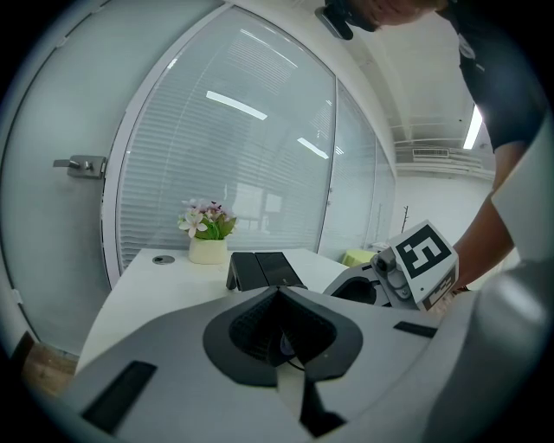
depth margin the spot at <366, 130> over the flower pot near <205, 249>:
838mm
larger camera distance the spot at <257, 133> or the spot at <256, 266>:
The spot at <257, 133>
d(the flower pot near <205, 249>, the spot at <346, 170>):
1126mm
depth of the spot at <313, 118>:
690mm
the spot at <371, 292>/the spot at <346, 170> closer to camera:
The spot at <371, 292>
lens-to-spot at <202, 240> distance:
348mm
Euclidean distance the spot at <256, 266> to the spot at <313, 118>:
921mm
